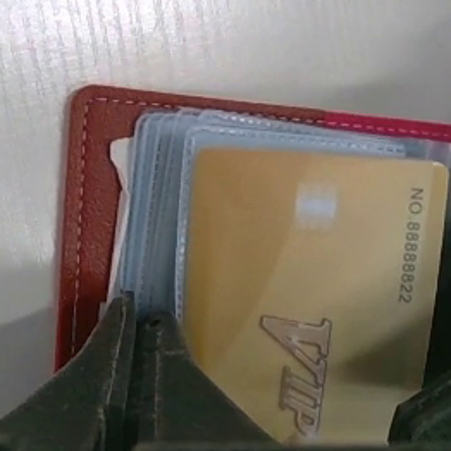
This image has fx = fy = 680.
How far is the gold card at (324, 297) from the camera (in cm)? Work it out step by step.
Real size ≈ 5.2 cm
Opposite edges: (187, 287), (432, 306)
Size in the image = √((432 − 187)² + (306 − 287)²) = 246 px
Distance from the camera = focal length × real size ÷ size in the image = 680 × 5.2 ÷ 246 = 14.4 cm
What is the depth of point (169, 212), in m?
0.143
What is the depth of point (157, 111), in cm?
14.9
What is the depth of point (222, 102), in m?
0.158
